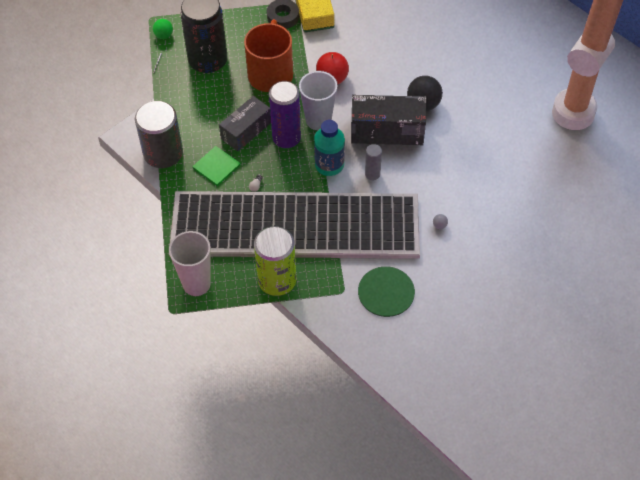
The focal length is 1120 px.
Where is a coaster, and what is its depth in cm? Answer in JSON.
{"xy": [386, 291], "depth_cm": 189.7}
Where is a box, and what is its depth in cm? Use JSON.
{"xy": [245, 123], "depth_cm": 204.3}
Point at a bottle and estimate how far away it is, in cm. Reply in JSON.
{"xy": [329, 149], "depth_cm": 196.7}
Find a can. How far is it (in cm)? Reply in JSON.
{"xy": [275, 260], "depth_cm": 179.8}
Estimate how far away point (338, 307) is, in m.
1.89
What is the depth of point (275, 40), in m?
2.14
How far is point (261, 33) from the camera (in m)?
2.12
